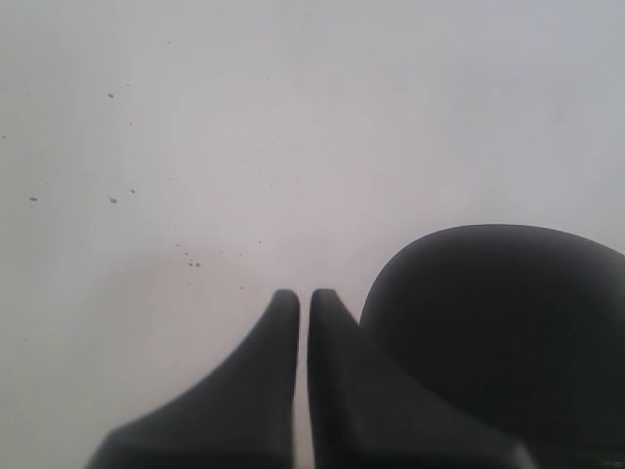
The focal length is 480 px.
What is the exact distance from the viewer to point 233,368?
0.077 metres

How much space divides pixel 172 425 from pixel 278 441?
13 mm

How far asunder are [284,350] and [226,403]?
2.1 centimetres

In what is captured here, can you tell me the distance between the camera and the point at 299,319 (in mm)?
97

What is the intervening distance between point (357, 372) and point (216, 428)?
27mm

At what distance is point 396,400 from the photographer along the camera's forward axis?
0.224 ft

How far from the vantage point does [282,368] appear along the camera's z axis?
0.078m

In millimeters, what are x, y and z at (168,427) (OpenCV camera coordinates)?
(-17, 25, 57)

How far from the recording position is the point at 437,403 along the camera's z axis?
68 mm

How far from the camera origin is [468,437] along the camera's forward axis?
57 mm

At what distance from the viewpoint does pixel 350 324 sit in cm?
9.6

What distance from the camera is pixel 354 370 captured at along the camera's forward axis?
7.8cm

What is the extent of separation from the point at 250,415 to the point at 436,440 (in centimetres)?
2.3

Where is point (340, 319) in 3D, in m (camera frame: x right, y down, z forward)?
(0.006, 0.022, 0.098)

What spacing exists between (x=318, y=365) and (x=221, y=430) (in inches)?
1.36

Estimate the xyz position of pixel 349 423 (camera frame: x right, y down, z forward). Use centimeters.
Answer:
(0.5, 2.6, 6.0)

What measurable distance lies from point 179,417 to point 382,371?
0.109 ft

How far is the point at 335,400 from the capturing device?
0.225ft
